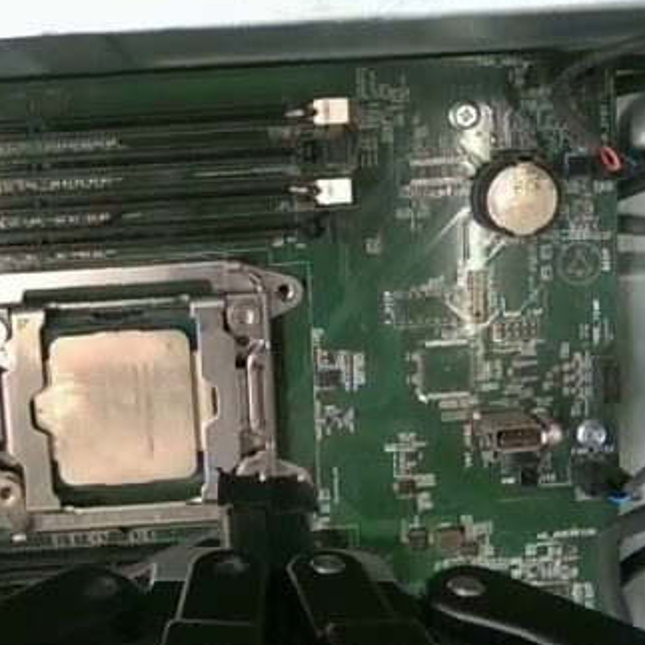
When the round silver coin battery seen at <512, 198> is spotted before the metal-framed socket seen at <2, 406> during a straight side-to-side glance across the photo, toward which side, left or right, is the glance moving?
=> Left.
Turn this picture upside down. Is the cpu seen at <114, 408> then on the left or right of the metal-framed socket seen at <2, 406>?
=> Left.
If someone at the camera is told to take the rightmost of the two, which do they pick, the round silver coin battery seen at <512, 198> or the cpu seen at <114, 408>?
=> The round silver coin battery.
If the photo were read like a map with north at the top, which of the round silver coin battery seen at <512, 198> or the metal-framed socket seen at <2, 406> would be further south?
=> The metal-framed socket.
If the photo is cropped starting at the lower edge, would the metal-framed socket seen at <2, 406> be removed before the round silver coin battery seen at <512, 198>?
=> Yes.
